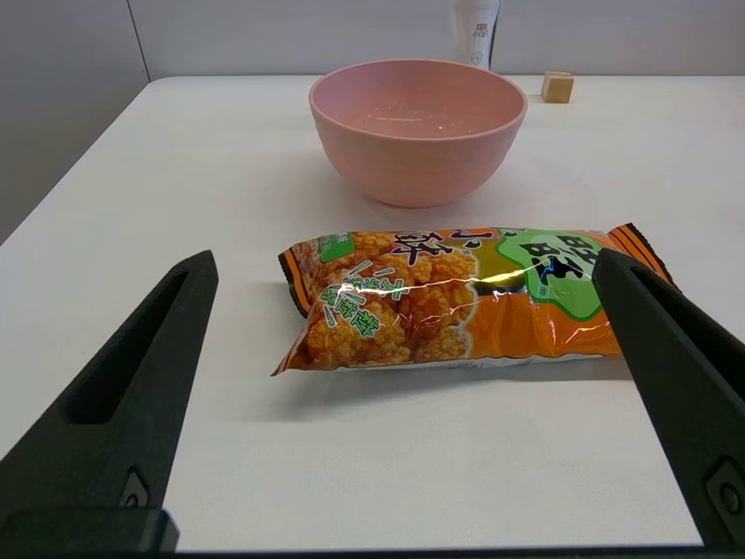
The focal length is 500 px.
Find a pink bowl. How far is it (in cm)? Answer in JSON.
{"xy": [417, 117], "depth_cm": 41.4}
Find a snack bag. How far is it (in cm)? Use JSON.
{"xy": [455, 296], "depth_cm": 23.2}
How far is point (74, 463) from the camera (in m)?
0.065
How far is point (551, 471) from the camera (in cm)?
21.3
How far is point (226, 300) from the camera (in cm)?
29.4
